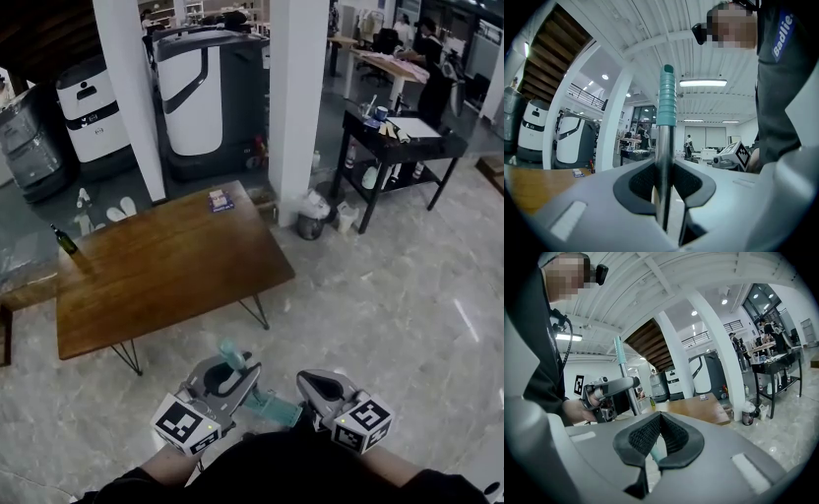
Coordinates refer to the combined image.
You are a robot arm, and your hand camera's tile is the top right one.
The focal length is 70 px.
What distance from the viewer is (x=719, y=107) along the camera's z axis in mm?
2948

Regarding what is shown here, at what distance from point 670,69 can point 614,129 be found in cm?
133.4

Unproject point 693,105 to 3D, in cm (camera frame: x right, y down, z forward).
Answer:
(140.8, -84.6, 318.0)

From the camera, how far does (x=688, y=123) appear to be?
237.77 inches

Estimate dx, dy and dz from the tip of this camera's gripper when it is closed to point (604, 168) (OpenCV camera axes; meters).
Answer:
(-0.919, 0.666, 0.794)

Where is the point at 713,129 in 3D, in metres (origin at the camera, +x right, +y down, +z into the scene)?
(4.087, 0.445, 5.246)

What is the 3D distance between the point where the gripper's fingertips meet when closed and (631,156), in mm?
1519

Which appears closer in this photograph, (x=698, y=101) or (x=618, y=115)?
(x=618, y=115)

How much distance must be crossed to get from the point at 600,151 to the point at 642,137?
6.725 ft

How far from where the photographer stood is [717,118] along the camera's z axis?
3707mm

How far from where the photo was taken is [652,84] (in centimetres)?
220.7

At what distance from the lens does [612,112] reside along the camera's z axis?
3.587ft

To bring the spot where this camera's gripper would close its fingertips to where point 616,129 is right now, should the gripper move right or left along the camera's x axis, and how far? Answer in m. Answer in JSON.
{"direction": "left", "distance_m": 0.808}

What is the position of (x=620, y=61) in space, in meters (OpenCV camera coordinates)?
(-0.874, -1.307, 1.154)

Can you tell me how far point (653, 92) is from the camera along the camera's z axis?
2.49m

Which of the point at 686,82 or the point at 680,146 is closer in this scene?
the point at 686,82

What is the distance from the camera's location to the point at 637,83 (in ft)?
6.07

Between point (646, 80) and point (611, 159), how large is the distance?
7.023 feet

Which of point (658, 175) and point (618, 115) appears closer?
point (658, 175)

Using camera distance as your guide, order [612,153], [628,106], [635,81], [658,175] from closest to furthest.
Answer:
[658,175], [612,153], [635,81], [628,106]

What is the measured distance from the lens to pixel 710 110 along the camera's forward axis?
334.7 centimetres

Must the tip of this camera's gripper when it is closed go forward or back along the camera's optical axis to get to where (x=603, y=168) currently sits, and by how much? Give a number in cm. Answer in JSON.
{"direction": "forward", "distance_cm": 76.1}

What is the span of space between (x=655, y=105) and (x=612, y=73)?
13.808 feet

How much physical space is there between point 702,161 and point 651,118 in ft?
17.74

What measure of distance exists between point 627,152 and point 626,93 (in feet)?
4.01

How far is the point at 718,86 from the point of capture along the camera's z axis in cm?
182.3

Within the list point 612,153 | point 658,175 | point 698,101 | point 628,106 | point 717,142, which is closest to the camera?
point 658,175
